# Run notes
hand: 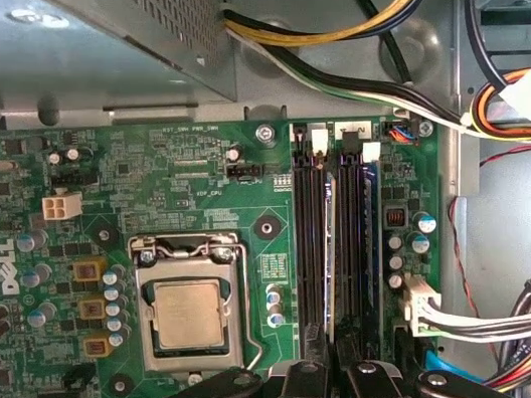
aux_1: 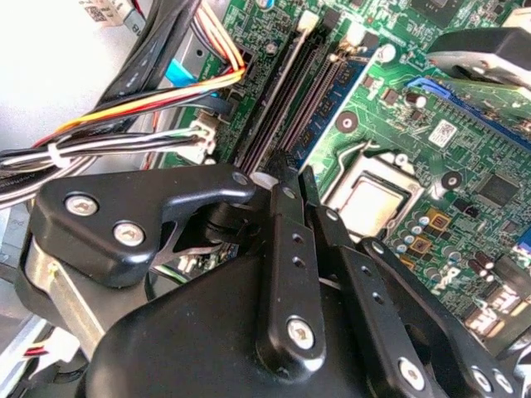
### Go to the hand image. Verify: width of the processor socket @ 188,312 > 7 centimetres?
no

